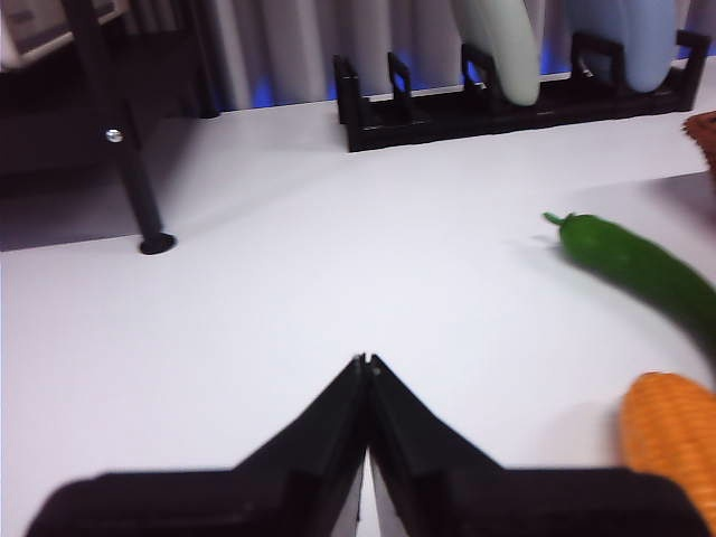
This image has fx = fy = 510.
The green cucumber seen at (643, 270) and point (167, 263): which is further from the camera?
The more distant is point (167, 263).
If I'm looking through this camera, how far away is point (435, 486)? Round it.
Close to 0.06 m.
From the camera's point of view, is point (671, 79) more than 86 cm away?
no
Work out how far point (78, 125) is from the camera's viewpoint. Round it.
The camera is 0.33 m from point (78, 125).
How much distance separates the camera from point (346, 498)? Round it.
Roughly 0.10 m from the viewpoint.
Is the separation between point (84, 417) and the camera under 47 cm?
yes
